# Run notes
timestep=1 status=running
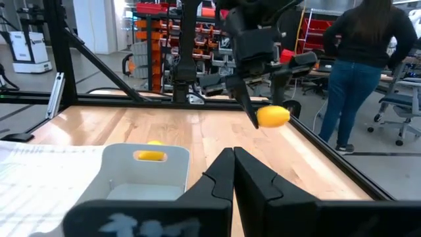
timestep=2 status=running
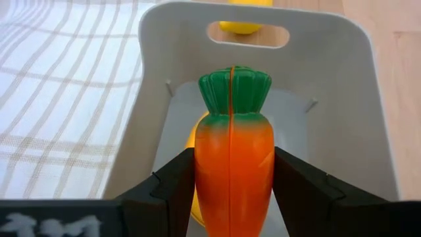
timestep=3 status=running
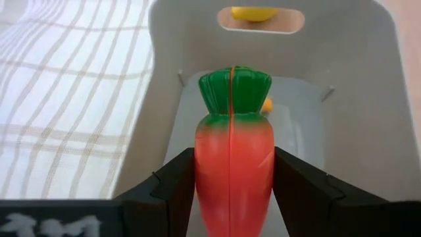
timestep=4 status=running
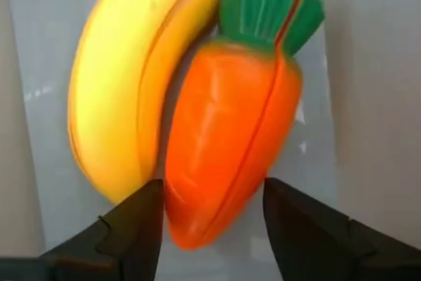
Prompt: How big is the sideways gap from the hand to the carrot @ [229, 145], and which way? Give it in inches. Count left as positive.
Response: -0.2

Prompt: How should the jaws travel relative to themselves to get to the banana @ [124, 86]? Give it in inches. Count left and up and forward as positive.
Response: [1.2, 1.3, 0.4]

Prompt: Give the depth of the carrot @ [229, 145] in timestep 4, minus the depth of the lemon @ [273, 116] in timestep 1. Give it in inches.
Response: -8.2

